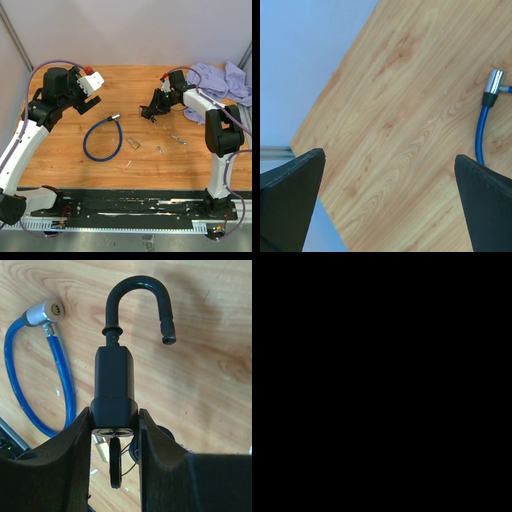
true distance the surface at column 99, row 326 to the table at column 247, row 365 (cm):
13.7
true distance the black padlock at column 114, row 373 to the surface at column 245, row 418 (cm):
10.5
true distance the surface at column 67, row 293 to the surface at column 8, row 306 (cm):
14.3
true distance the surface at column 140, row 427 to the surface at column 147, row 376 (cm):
9.9
